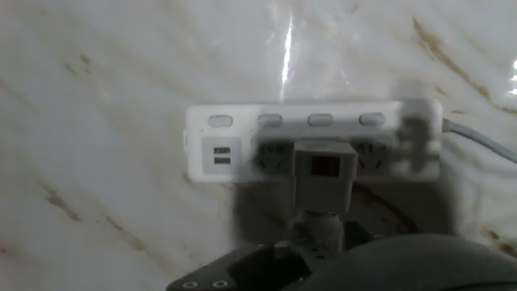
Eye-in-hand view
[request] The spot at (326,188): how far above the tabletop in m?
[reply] Its height is 0.091 m.
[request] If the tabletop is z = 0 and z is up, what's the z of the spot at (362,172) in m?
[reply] It's 0.030 m up.
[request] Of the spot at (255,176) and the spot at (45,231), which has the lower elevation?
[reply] The spot at (45,231) is lower.
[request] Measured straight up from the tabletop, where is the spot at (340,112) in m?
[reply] Its height is 0.032 m.
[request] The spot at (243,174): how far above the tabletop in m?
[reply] Its height is 0.032 m.
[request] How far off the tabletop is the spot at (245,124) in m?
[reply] Its height is 0.033 m.
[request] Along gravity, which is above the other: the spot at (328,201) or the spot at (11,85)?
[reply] It's the spot at (328,201).
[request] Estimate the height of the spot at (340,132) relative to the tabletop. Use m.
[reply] It's 0.032 m up.
